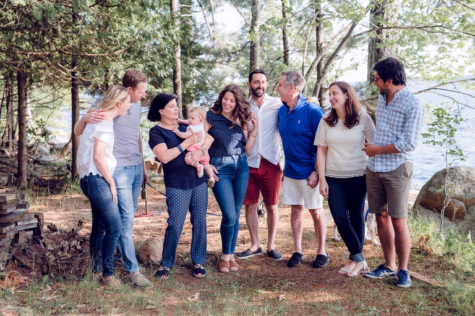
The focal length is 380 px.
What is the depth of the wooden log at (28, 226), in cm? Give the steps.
Opposite edges: (16, 227), (37, 225)
True size ≈ 23.0 cm
Size in the image = √((37 − 16)² + (227 − 225)²) = 21 px
Depth = focal length × true size / size in the image = 380 × 23.0 / 21 = 416.2 cm
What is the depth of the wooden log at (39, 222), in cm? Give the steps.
Opposite edges: (38, 211), (40, 236)
True size ≈ 27.9 cm
Size in the image = √((40 − 38)² + (236 − 211)²) = 25 px
Depth = focal length × true size / size in the image = 380 × 27.9 / 25 = 424.1 cm
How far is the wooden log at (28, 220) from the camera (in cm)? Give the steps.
Opposite edges: (16, 222), (37, 219)
True size ≈ 22.6 cm
Size in the image = √((37 − 16)² + (222 − 219)²) = 21 px
Depth = focal length × true size / size in the image = 380 × 22.6 / 21 = 409.0 cm
